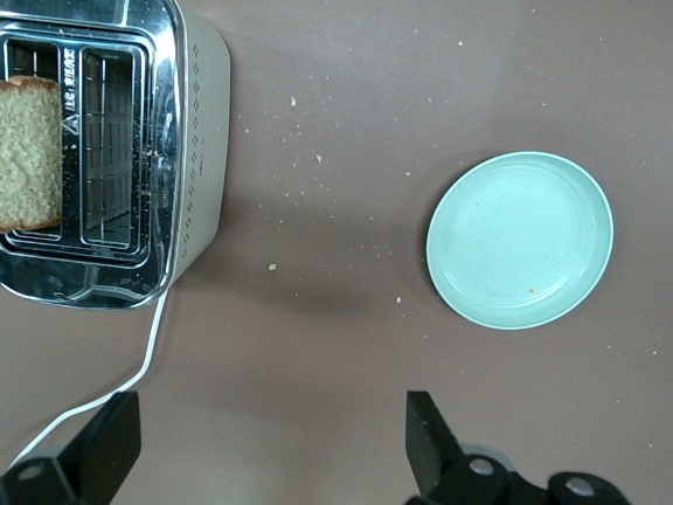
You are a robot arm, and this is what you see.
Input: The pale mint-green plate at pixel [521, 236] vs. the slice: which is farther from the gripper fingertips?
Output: pale mint-green plate
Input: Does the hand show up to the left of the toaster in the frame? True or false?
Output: False
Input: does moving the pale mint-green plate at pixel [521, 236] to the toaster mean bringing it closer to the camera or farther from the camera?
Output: closer
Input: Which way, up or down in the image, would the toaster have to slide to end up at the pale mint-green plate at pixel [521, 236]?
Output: down
